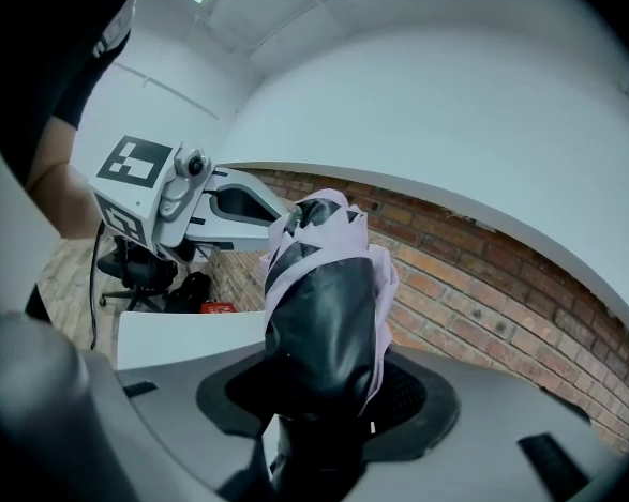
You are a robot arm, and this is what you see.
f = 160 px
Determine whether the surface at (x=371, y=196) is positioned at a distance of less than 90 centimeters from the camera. yes
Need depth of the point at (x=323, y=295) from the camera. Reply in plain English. The depth of the point at (x=323, y=295) is 7.6 centimeters.
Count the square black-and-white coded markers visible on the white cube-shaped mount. Two markers.
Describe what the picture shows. A wide-angle view over grey gripper jaws shows a glossy black item with pale purple trim, with a second gripper-like device reaching toward it in a room with a brick wall.
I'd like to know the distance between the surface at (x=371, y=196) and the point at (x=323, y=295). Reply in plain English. From the surface at (x=371, y=196) to the point at (x=323, y=295) it is 57.5 centimeters.
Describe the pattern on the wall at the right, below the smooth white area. It has rows of reddish-brown and tan bricks separated by mortar lines.
